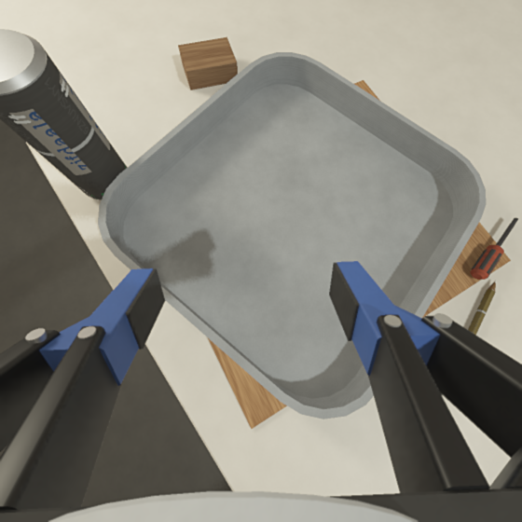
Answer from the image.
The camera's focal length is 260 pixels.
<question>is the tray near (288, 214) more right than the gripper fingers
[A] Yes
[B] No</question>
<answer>A</answer>
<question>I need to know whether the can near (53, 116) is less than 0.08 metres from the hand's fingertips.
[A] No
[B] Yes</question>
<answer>A</answer>
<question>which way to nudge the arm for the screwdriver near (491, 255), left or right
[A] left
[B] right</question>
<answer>B</answer>
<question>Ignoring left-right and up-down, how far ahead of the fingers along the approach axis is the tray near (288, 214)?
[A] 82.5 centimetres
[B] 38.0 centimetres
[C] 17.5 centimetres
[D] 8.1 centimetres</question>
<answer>C</answer>
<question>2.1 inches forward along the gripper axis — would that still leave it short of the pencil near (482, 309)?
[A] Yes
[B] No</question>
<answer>A</answer>
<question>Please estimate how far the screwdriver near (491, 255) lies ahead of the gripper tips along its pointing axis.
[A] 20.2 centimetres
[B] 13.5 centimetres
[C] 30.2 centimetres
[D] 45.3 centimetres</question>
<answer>B</answer>
